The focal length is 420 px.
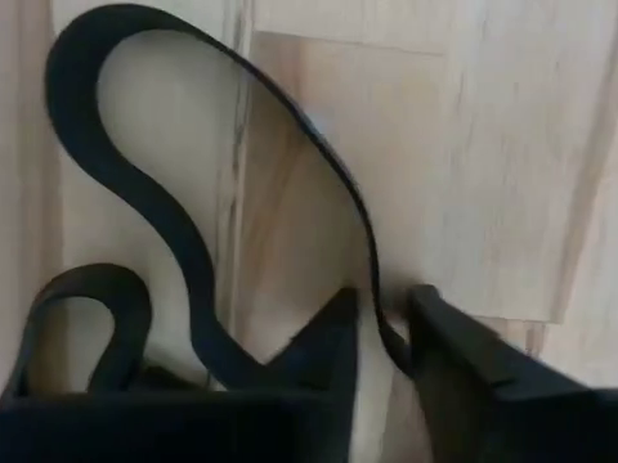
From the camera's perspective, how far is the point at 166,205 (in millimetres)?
95

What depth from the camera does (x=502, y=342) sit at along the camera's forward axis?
0.07 metres

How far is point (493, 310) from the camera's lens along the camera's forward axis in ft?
0.34

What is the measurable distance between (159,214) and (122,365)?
3.5cm

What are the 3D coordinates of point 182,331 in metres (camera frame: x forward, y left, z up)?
(0.102, 0.030, -0.024)

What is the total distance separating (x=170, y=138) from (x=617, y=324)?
12.0cm

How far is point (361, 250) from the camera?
0.10 meters

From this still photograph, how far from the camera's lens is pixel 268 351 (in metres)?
0.10

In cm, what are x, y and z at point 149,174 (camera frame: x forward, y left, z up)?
(9.5, 3.5, 1.3)

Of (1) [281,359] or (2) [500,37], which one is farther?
(2) [500,37]

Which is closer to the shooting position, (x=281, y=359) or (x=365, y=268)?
(x=281, y=359)

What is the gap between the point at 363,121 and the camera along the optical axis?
0.307ft

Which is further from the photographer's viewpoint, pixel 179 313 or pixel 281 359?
pixel 179 313

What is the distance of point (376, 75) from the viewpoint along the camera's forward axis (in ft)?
0.30

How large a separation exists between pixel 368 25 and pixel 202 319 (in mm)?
76

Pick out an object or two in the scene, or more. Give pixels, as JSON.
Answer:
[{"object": "large black rubber band", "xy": [173, 245]}]

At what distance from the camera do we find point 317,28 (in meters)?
0.09

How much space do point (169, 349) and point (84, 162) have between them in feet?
0.15
